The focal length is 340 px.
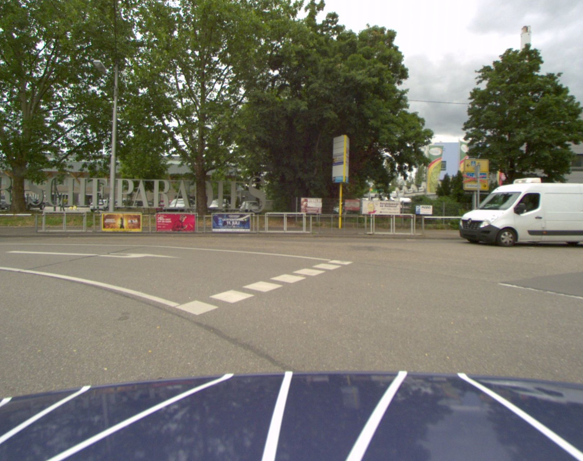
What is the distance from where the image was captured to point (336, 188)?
2181 centimetres

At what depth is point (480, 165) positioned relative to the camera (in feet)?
62.3

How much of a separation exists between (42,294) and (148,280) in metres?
1.71

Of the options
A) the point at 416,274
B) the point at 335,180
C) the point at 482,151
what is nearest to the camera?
the point at 416,274

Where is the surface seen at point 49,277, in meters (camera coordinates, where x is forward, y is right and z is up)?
(6.86, -4.87, -0.94)

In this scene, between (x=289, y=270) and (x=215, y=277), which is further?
(x=289, y=270)

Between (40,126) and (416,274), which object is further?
(40,126)

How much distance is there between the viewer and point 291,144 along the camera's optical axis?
1890 centimetres

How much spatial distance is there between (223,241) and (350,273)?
7.80 metres

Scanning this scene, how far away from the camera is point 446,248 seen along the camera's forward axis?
40.1ft

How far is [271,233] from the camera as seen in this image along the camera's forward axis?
648 inches

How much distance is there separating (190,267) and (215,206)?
60.3 ft

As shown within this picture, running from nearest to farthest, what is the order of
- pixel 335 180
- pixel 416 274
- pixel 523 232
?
pixel 416 274, pixel 523 232, pixel 335 180

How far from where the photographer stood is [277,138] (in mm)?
19732

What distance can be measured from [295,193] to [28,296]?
17.4 meters

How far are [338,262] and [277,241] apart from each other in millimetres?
5590

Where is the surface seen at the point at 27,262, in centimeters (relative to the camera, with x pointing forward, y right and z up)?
(855, -665, -77)

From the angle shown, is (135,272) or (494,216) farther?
(494,216)

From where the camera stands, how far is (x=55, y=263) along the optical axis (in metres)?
8.31

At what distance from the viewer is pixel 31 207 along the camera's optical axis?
25428 millimetres

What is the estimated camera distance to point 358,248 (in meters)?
11.7

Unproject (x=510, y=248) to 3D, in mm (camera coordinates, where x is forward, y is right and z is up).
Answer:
(12668, 8112, -637)

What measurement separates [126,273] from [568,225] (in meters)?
14.2
